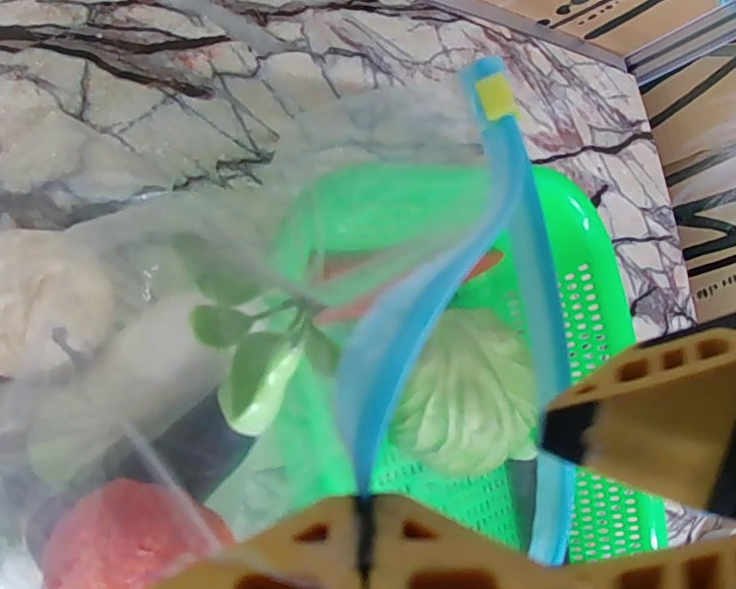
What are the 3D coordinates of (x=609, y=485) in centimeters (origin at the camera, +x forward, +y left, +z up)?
(44.0, -17.3, -14.3)

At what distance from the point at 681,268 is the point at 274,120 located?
542 millimetres

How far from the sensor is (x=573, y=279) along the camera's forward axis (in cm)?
44.0

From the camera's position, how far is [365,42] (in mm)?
472

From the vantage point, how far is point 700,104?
2.441ft

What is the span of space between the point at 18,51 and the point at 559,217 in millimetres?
354

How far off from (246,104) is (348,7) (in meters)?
0.139

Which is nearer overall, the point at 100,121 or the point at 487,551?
the point at 487,551

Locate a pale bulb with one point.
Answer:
(38, 303)

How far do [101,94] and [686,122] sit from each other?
0.718 metres

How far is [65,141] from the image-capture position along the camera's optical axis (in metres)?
0.320

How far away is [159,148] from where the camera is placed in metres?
0.355

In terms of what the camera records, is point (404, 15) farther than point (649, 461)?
Yes

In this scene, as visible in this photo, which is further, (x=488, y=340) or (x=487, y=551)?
(x=488, y=340)

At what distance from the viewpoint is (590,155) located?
2.092 ft

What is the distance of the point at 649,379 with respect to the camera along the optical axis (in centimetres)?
16.0

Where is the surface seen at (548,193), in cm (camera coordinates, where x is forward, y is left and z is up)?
(41.3, -11.7, 6.3)

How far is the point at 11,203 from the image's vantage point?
0.971 ft
